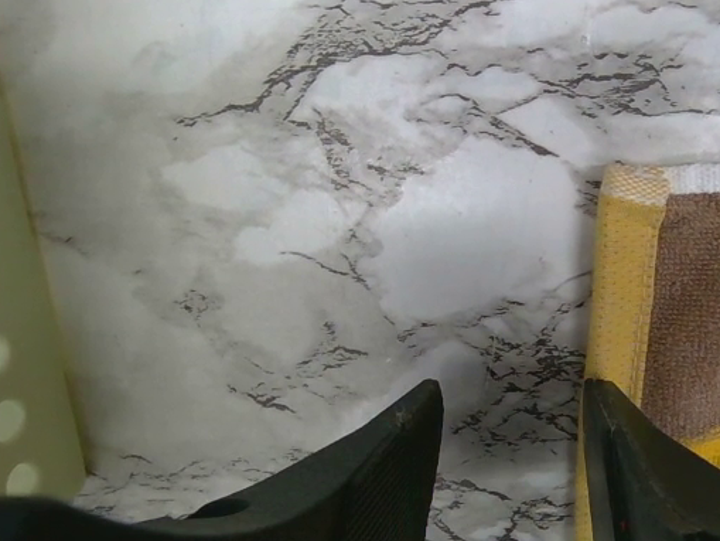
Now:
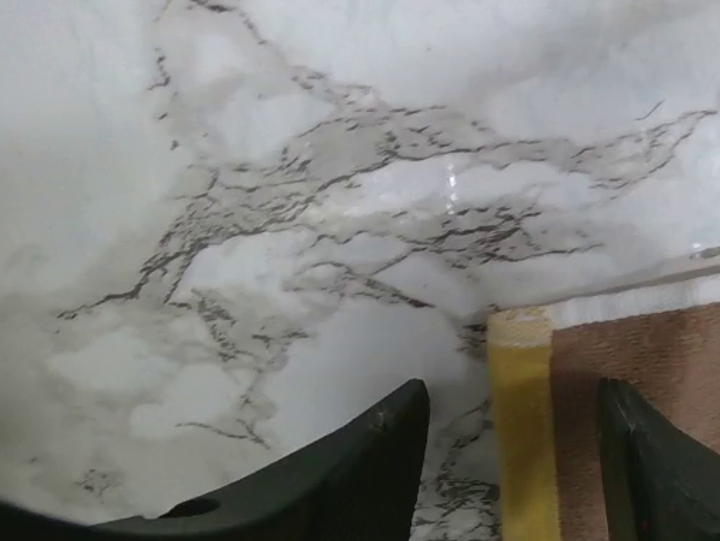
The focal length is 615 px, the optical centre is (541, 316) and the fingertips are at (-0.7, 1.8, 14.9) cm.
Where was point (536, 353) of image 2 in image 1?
[649, 213]
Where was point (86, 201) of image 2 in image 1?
[221, 2]
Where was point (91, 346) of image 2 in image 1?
[205, 157]
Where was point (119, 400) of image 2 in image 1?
[228, 220]
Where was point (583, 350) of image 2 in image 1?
[698, 222]
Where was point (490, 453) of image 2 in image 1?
[589, 323]
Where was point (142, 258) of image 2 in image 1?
[267, 69]
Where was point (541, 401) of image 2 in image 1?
[645, 269]
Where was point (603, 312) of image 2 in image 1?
out of view
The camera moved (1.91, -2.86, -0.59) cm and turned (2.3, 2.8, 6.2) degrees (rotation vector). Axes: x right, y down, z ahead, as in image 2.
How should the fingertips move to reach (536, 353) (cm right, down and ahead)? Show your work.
Match in image 1: (649, 213)
Lens distortion: small
Corrected for the turn = (649, 213) rotated by (-2.3, -2.8, -6.2) degrees = (608, 230)
Parallax in y = 230 − 353 = -123 px
Pixels from centre = 230 − 316 = -86 px
Depth = (focal length × move down − pixels from centre × move ahead) ÷ parallax = (615 × (-2.86) − (-86) × (-0.59)) ÷ (-123) = (-1758.9 − 50.74) ÷ (-123) = -1809.64 ÷ (-123) = 14.7 cm
Right of the camera = (x − centre x) × depth ÷ focal length = (536 − 541) × 14.7 ÷ 615 = -0.1 cm
Down from the camera = (y − centre y) × depth ÷ focal length = (353 − 316) × 14.7 ÷ 615 = 0.9 cm
From the fingertips = (right, down, depth) − fingertips = (-0.1, 0.9, 14.7) − (-0.7, 1.8, 14.9) = (0.6, -0.9, -0.2) cm
Between the fingers? maybe
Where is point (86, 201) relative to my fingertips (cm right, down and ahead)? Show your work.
Match in image 1: (221, 2)
Lens distortion: small
Corrected for the turn = (221, 2) rotated by (-2.3, -2.8, -6.2) degrees = (157, 62)
Parallax in y = 62 − 201 = -139 px
Pixels from centre = 62 − 316 = -254 px
Depth = (focal length × move down − pixels from centre × move ahead) ÷ parallax = (615 × (-2.86) − (-254) × (-0.59)) ÷ (-139) = (-1758.9 − 149.86) ÷ (-139) = -1908.76 ÷ (-139) = 13.7 cm
Right of the camera ≈ -10.3 cm
Down from the camera ≈ -2.6 cm
From the fingertips = (right, down, depth) − fingertips = (-10.3, -2.6, 13.7) − (-0.7, 1.8, 14.9) = (-9.6, -4.4, -1.2) cm
Between the fingers? no
